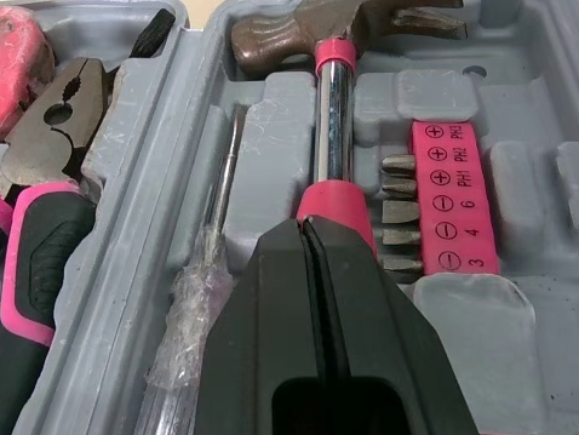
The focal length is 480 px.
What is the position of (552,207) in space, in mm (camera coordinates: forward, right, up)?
(118, 65, 2)

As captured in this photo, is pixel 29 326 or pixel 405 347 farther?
pixel 29 326

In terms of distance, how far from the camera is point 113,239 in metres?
0.119

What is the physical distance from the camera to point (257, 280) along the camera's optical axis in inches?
3.02

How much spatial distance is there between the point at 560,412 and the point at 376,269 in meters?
0.055

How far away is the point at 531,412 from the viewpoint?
88mm

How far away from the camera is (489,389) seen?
90 mm

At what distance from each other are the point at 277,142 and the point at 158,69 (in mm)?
53

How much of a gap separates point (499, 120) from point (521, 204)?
34 millimetres

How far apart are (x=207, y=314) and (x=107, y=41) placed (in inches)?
5.07

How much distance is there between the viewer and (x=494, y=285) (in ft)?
0.335

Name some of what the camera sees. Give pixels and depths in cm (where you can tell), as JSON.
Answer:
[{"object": "pink bit strip", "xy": [449, 200], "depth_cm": 11.6}, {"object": "hammer", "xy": [347, 12], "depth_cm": 15.3}, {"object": "thin clear-handled screwdriver", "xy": [213, 218]}]

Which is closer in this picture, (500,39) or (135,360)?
(135,360)

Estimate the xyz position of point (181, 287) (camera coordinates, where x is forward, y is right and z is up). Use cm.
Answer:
(11.2, -2.6, -1.7)

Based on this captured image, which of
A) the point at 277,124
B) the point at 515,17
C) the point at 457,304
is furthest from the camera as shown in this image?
the point at 515,17

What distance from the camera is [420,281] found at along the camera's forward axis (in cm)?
10.5

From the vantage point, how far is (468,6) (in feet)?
0.518

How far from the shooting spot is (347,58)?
14.6 centimetres
